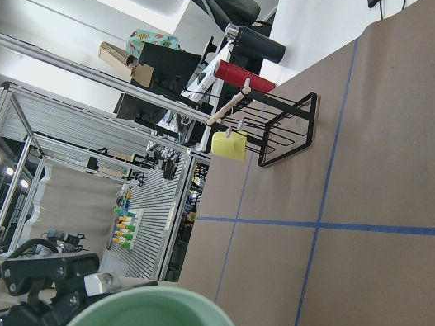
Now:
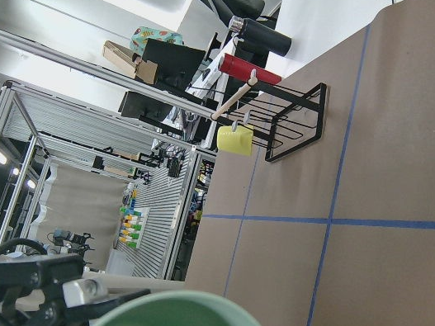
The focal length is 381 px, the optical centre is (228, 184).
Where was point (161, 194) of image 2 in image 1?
[155, 196]
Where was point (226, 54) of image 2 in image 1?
[221, 61]
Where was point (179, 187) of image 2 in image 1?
[174, 189]
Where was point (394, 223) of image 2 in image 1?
[377, 228]
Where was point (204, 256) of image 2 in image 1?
[197, 257]
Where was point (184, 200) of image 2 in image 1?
[178, 202]
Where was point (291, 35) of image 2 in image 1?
[285, 43]
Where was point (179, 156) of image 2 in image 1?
[174, 158]
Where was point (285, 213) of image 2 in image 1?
[276, 217]
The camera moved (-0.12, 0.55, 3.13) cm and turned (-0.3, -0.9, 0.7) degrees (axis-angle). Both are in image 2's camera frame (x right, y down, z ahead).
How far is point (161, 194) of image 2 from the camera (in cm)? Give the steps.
Same point in image 1: (155, 196)
Lens distortion: small
With the camera's turn undone = (155, 196) rotated by (0.3, 0.9, -0.7) degrees = (161, 195)
Parallax in y = 195 − 194 = 1 px, too small to triangulate
Depth ≈ 251.4 cm
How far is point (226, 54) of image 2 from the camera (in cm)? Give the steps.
Same point in image 1: (221, 61)
Lens distortion: small
With the camera's turn undone = (221, 61) rotated by (0.3, 0.9, -0.7) degrees = (225, 59)
Parallax in y = 59 − 54 = 5 px, too small to triangulate
Depth ≈ 129.4 cm
